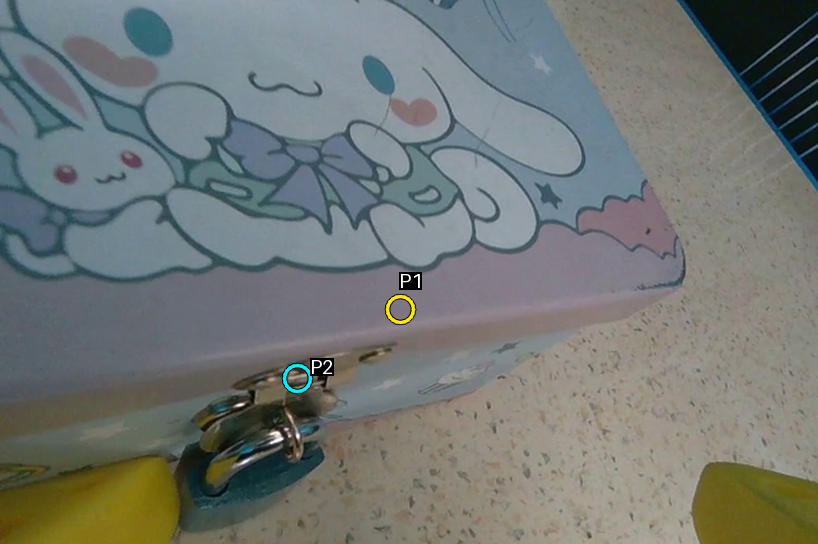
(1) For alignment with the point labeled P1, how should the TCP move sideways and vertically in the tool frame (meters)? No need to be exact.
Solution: You'd go 0.00 m to the left and 0.04 m up.
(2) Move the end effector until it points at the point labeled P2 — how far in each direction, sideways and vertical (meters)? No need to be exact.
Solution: Just 0.02 m to the left and 0.03 m up.
